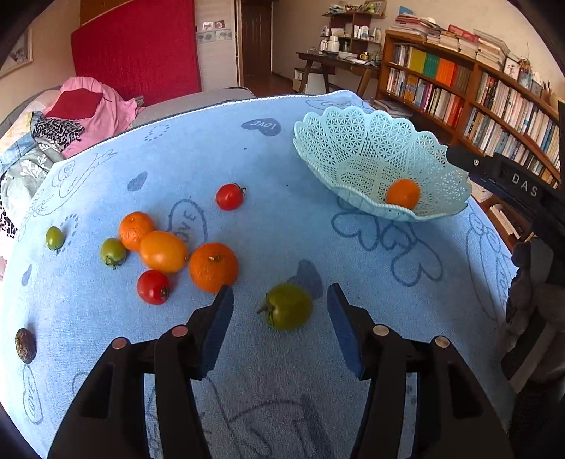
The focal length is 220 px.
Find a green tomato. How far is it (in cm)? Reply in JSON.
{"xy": [288, 306], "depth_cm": 13.5}
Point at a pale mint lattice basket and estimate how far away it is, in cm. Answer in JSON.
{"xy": [353, 141], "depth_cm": 28.3}
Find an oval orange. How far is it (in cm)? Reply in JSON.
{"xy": [163, 251], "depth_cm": 15.4}
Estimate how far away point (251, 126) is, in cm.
33.3
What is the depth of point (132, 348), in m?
0.061
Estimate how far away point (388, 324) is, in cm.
15.0
